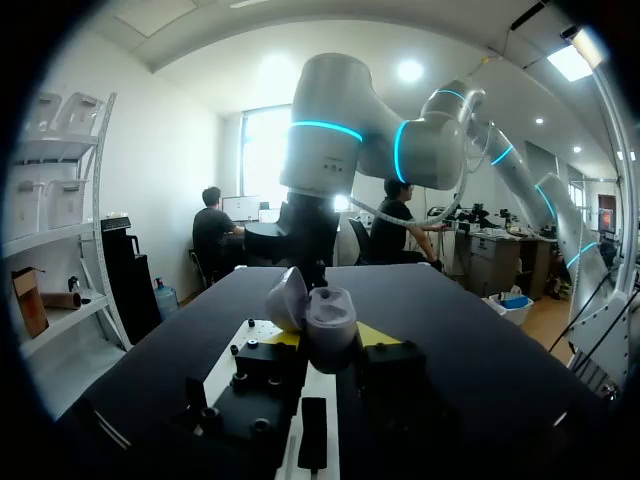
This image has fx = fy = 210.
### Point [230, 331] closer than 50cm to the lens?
yes

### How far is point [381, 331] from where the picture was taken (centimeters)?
approximately 31.5cm

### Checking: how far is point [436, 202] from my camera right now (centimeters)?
approximately 267.8cm

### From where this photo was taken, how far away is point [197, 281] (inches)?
approximately 87.7in

